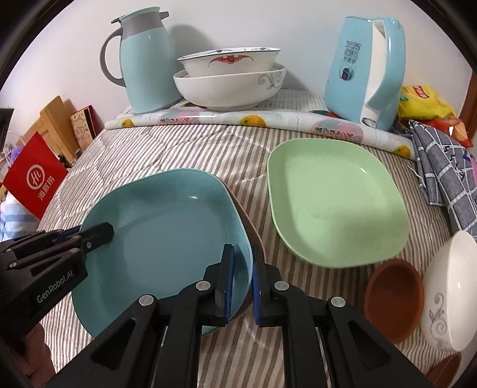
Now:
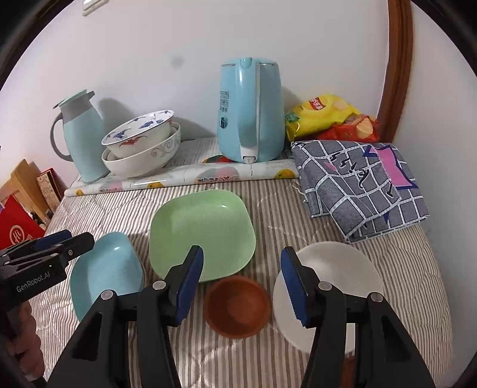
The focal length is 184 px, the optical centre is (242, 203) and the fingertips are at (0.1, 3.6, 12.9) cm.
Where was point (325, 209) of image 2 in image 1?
[442, 198]
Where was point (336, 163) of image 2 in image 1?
[447, 156]
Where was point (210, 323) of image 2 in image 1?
[369, 321]
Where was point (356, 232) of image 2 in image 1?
[470, 228]
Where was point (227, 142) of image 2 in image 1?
[345, 96]
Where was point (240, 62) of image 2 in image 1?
[388, 21]
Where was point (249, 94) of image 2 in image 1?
[399, 56]
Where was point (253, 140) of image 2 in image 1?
[386, 102]
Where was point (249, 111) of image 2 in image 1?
[397, 71]
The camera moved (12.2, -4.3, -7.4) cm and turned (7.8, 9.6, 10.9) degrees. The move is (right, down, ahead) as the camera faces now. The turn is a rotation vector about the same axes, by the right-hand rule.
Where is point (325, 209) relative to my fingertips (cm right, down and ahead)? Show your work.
Match in image 1: (442, 198)
Lens distortion: too large to triangulate
Estimated depth ≈ 26.6 cm
Right of the camera ≈ 12.9 cm
Down from the camera ≈ 0.9 cm
Offset = (right, down, depth) - fingertips = (12.9, 0.9, 26.6) - (0.1, 3.6, 12.9) = (12.8, -2.7, 13.7) cm
Between the fingers? no
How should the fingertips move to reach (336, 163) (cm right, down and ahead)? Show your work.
Match in image 1: (447, 156)
Lens distortion: too large to triangulate
Estimated depth ≈ 27.8 cm
Right of the camera ≈ 16.0 cm
Down from the camera ≈ -6.8 cm
Offset = (right, down, depth) - fingertips = (16.0, -6.8, 27.8) - (0.1, 3.6, 12.9) = (15.9, -10.4, 14.9) cm
Between the fingers? no
